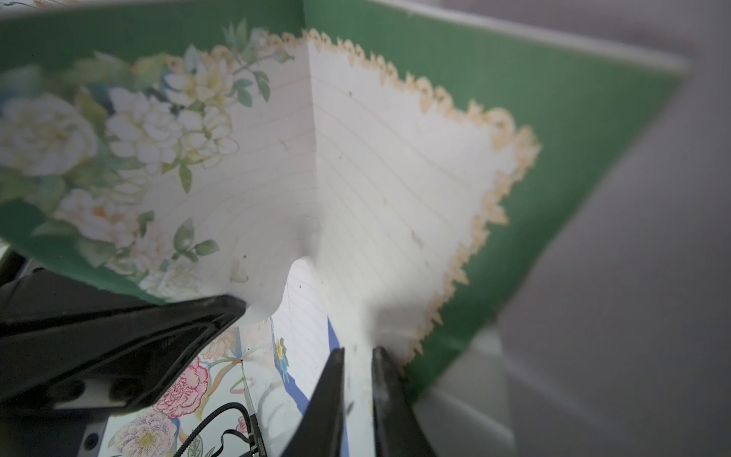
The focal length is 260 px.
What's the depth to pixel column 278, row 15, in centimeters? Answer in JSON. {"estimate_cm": 7.1}
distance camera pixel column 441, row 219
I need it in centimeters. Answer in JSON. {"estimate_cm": 6.1}
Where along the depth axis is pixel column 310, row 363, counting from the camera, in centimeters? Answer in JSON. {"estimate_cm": 17.1}
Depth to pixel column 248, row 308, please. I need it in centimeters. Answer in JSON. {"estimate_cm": 11.6}
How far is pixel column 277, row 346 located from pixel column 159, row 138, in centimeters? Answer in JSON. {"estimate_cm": 23.4}
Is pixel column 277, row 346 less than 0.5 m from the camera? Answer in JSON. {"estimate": true}
